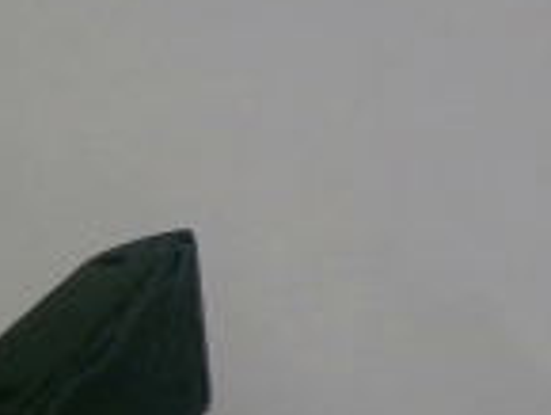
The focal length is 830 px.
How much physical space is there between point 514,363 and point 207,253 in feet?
0.24

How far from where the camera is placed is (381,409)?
17.0 centimetres

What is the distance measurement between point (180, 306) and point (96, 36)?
0.15 m

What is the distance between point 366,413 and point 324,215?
0.05 m

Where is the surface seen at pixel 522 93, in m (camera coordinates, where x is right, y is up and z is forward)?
(0.079, 0.037, 0.258)

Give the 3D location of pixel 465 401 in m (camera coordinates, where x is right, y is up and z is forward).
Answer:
(0.041, -0.042, 0.175)

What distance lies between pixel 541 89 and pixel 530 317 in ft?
0.32

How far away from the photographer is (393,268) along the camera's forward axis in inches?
7.72

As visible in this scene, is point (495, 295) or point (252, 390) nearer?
point (252, 390)

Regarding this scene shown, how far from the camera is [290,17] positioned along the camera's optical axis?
0.25 m

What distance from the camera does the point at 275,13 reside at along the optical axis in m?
0.25

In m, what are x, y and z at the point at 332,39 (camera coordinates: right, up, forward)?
(0.018, 0.050, 0.251)

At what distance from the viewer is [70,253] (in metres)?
0.18

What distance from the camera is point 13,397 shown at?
0.223 feet

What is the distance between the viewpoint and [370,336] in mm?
181

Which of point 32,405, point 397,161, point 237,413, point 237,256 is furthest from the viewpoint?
point 397,161

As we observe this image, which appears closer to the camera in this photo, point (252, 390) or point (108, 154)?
point (252, 390)

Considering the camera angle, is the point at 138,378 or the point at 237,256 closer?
the point at 138,378

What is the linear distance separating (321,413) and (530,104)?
13.5cm

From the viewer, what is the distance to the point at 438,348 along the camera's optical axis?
183 mm

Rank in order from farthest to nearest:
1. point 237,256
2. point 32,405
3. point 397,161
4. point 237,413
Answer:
point 397,161
point 237,256
point 237,413
point 32,405

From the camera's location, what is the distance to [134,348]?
81mm
